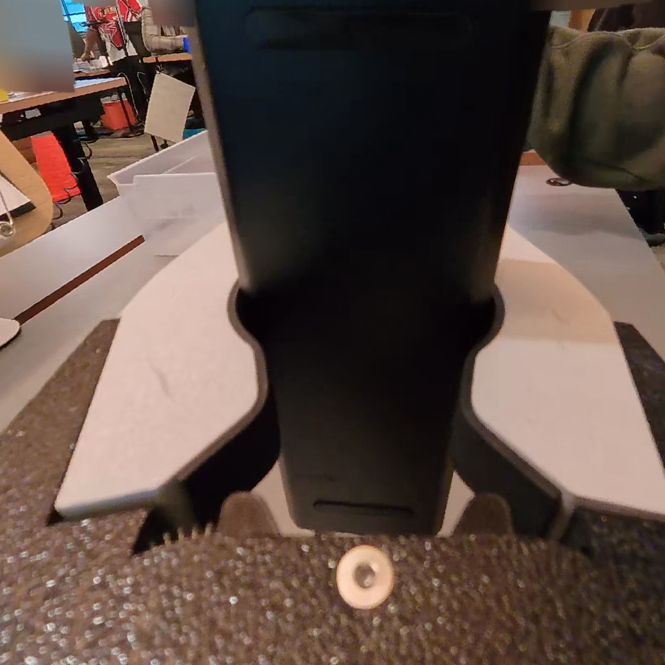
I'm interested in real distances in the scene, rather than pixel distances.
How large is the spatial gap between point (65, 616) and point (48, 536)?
0.01 meters

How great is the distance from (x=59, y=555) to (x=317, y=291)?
5.1 centimetres

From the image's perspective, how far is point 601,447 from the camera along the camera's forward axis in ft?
0.22

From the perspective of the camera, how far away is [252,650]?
50mm

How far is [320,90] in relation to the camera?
0.06 m

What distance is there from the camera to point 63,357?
0.41 metres

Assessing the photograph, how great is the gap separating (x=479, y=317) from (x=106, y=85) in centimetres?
234.0

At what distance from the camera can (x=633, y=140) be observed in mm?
361

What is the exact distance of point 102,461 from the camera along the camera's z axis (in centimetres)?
7.1

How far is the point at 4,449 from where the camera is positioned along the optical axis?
0.07m

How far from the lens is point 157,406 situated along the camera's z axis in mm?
77

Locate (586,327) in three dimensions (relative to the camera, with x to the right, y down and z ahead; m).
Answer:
(0.048, -0.002, 0.085)

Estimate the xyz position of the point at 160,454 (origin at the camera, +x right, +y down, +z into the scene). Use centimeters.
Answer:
(-2.4, 1.6, 7.1)

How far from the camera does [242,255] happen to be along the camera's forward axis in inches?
3.38

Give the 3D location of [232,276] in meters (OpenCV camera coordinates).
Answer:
(-0.021, -0.014, 0.101)
